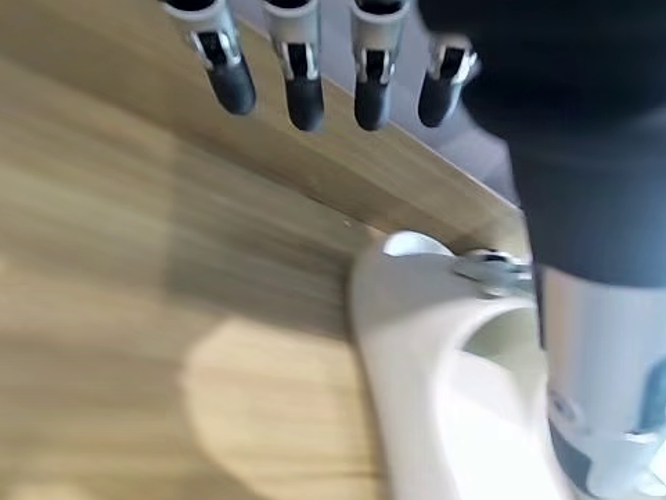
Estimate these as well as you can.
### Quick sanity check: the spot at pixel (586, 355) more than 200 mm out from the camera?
nope

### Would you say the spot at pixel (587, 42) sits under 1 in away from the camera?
nope

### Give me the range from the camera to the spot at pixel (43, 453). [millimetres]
Roughly 148 mm from the viewpoint.

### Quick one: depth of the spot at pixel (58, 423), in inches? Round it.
I'd say 6 in.

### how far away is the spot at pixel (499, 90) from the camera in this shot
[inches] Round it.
Close to 3 in.

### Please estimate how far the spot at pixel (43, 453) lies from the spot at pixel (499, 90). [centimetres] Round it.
approx 18 cm

